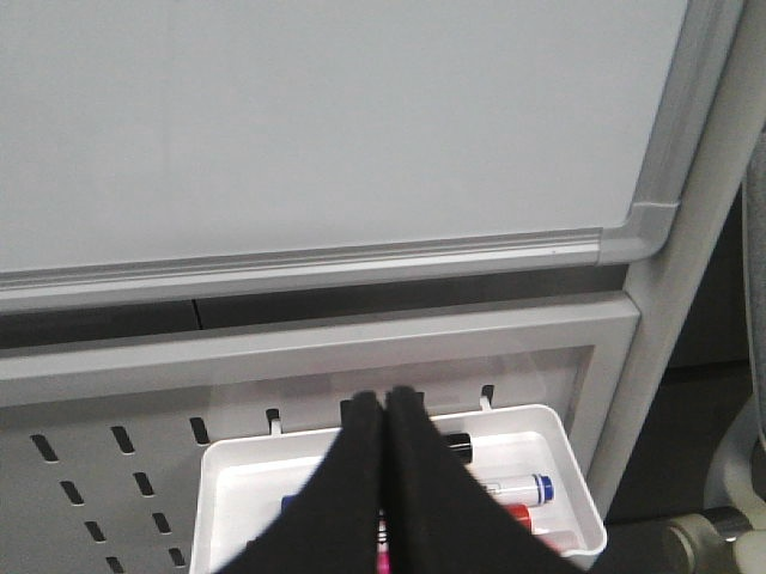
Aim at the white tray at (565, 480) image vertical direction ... down
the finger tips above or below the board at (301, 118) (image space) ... below
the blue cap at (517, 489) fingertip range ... 0.224 m
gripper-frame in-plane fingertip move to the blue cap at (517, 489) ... 0.071 m to the right and 0.146 m down
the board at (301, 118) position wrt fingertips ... 0.030 m to the left, 0.049 m up and 0.121 m forward
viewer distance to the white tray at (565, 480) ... 0.318 m
